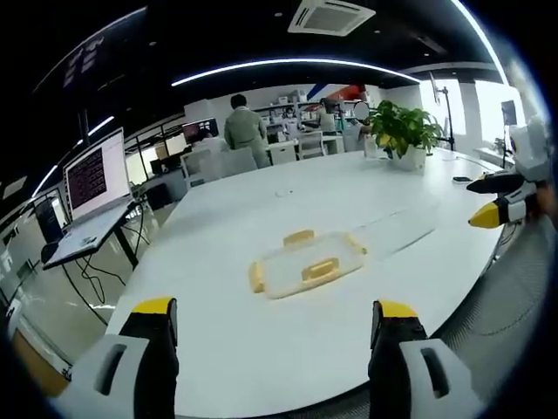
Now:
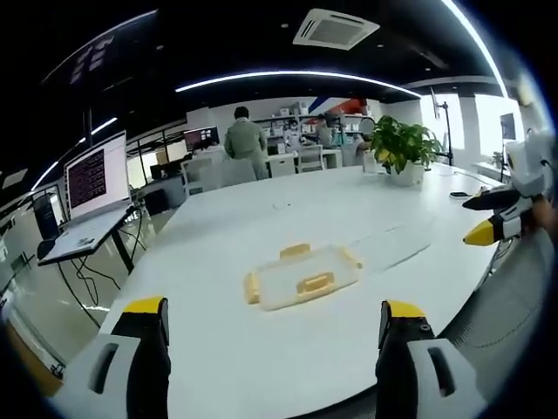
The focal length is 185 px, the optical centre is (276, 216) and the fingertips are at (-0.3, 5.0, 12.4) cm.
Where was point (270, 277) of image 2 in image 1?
[274, 265]
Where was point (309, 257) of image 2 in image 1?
[314, 243]
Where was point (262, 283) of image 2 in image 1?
[267, 271]
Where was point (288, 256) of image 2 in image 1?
[292, 243]
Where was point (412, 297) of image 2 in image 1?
[416, 284]
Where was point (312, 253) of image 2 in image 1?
[316, 239]
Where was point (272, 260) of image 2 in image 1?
[276, 248]
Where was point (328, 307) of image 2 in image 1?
[333, 294]
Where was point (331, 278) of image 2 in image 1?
[336, 264]
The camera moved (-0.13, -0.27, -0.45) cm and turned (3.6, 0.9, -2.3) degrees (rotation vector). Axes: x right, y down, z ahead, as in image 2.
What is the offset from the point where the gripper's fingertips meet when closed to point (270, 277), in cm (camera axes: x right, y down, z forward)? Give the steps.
Match in image 1: (274, 265)
Lens distortion: small
Corrected for the turn = (274, 265) rotated by (-3.6, -0.9, 2.3) degrees = (269, 278)
Parallax in x = 269 - 270 = -1 px, too small to triangulate
Depth by eye: about 31.9 cm
Right of the camera: about -1.1 cm
Down from the camera: about 11.0 cm
Offset = (right, down, depth) - fingertips = (-1.1, 11.0, 31.9) - (-0.3, 5.0, 12.4) = (-0.8, 6.0, 19.5) cm
Is that point where the fingertips would close? no
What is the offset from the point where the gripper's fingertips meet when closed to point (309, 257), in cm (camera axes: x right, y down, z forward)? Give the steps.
Match in image 1: (314, 243)
Lens distortion: small
Corrected for the turn = (314, 243) rotated by (-3.6, -0.9, 2.3) degrees = (310, 256)
Parallax in x = 310 - 309 = 1 px, too small to triangulate
Depth by eye: about 35.2 cm
Right of the camera: about 6.6 cm
Down from the camera: about 8.0 cm
Offset = (right, down, depth) - fingertips = (6.6, 8.0, 35.2) - (-0.3, 5.0, 12.4) = (6.9, 3.0, 22.8) cm
Is that point where the fingertips would close? no
